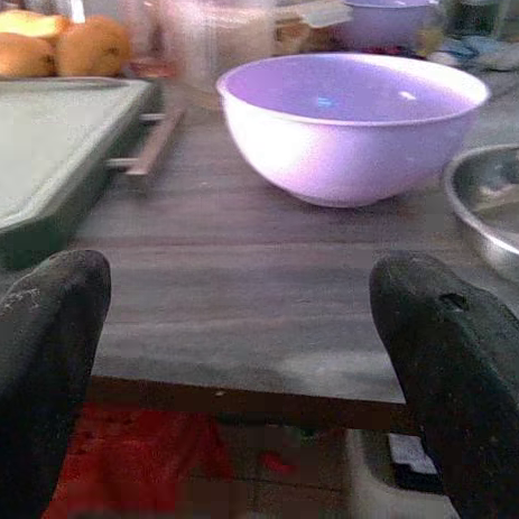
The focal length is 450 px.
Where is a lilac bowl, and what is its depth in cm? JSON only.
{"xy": [341, 129], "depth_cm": 19.5}
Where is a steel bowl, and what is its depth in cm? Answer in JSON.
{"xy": [508, 191], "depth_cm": 23.8}
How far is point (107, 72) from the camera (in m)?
0.489
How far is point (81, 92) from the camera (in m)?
0.406
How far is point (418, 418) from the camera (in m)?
0.080
